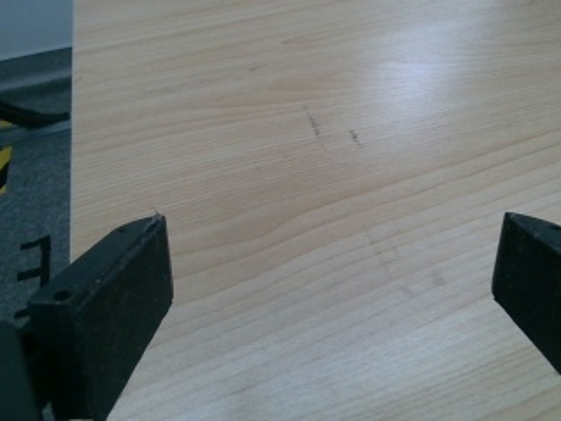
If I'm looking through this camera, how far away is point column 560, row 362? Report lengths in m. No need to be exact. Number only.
0.07
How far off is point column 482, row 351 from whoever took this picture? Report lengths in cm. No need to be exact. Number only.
16
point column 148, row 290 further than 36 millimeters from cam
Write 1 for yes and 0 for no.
1
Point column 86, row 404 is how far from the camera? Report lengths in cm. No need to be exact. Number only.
6
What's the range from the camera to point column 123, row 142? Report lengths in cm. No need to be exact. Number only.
24
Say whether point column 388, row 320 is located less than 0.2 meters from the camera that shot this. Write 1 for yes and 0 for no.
1
